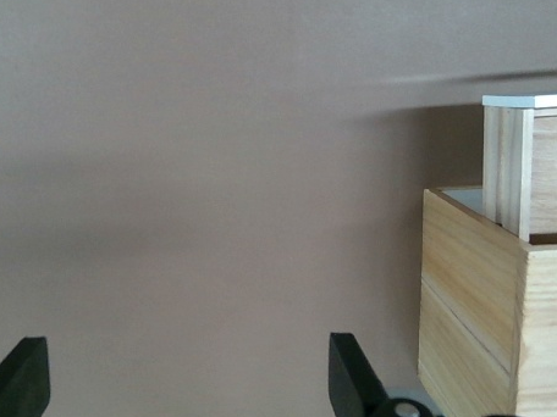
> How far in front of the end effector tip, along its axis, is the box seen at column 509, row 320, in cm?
21.5 cm.
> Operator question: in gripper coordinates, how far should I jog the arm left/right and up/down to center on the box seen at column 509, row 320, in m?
Right: 0.247 m, then down: 0.085 m.
